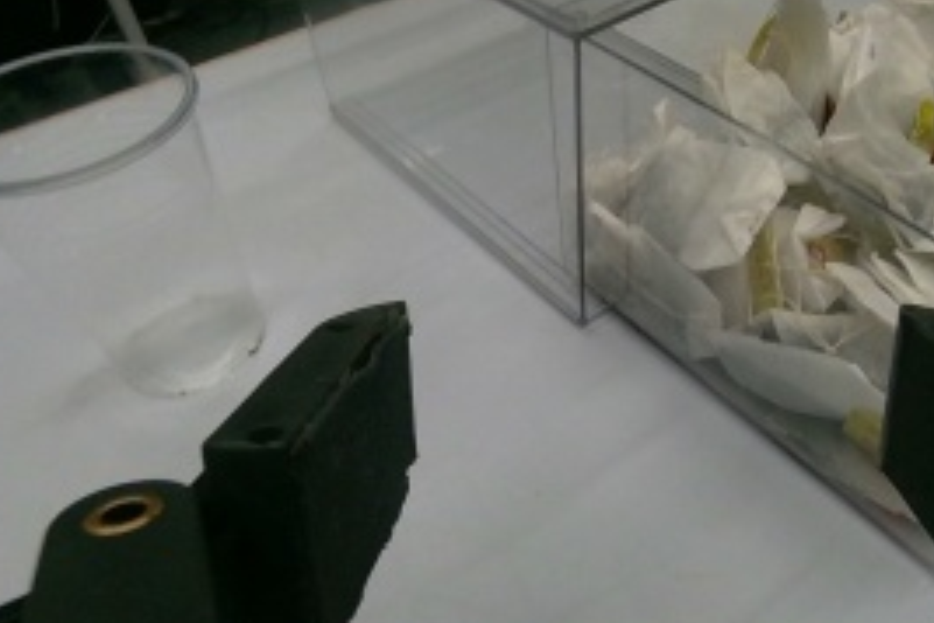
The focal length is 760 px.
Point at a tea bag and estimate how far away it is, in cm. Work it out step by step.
Position in the image: (708, 187)
Opposite edges: (669, 248), (736, 145)
Size in pixels = √((736 - 669)² + (248 - 145)²) = 123 px
Real size ≈ 3.7 cm
Distance from the camera = focal length × real size / size in pixels = 760 × 3.7 / 123 = 22.9 cm
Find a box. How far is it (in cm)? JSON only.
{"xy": [557, 40], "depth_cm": 19.4}
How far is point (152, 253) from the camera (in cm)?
21.0
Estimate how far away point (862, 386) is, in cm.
18.8
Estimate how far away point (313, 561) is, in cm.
6.8
